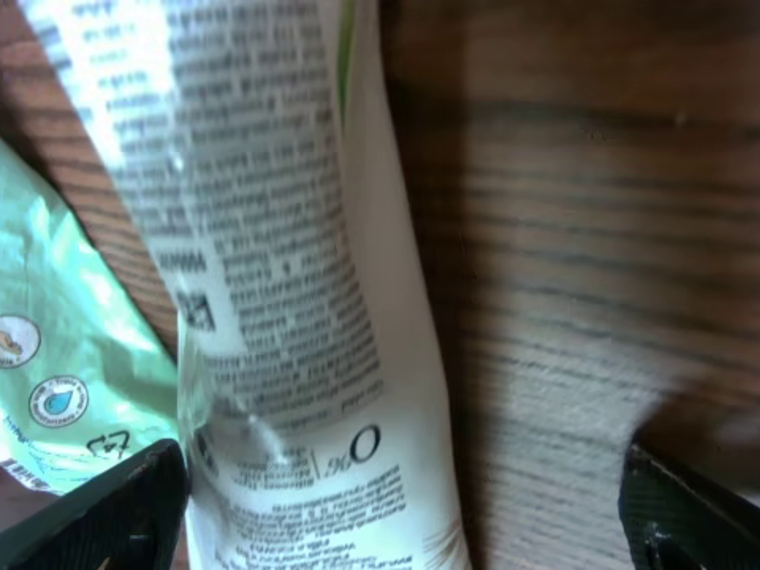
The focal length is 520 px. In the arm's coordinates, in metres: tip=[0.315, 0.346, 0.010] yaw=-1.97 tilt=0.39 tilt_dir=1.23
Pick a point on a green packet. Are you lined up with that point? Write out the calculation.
Green packet: at (34, 353)
Where the gripper would land: (402, 471)
Gap right in the image ≈ -0.098 m
Gap up in the image ≈ 0.002 m
Image right, in the arm's axes = (cos(yaw), sin(yaw)) = (cos(-1.97), sin(-1.97)) = (-0.389, -0.921)
Image up, in the arm's axes = (-sin(yaw), cos(yaw)) = (0.921, -0.389)
Move = gap right · image right + gap up · image up = -0.098 · (-0.389, -0.921) + 0.002 · (0.921, -0.389) = (0.040, 0.089) m
New position = tip + move = (0.315, 0.346) + (0.040, 0.089) = (0.355, 0.435) m
Length of the move = √(0.040² + 0.089²) = 0.098 m
Lined up (within 0.02 m)? 0.098 ≥ 0.02, so no
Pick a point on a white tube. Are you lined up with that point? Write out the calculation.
White tube: at (227, 89)
Where the gripper would land: (402, 471)
Gap right in the image ≈ -0.013 m
Gap up in the image ≈ 0.067 m
Image right, in the arm's axes = (cos(yaw), sin(yaw)) = (cos(-1.97), sin(-1.97)) = (-0.389, -0.921)
Image up, in the arm's axes = (-sin(yaw), cos(yaw)) = (0.921, -0.389)
Move = gap right · image right + gap up · image up = -0.013 · (-0.389, -0.921) + 0.067 · (0.921, -0.389) = (0.067, -0.014) m
New position = tip + move = (0.315, 0.346) + (0.067, -0.014) = (0.382, 0.332) m
Length of the move = √(0.067² + (-0.014)²) = 0.068 m
Lined up (within 0.02 m)? 0.068 ≥ 0.02, so no
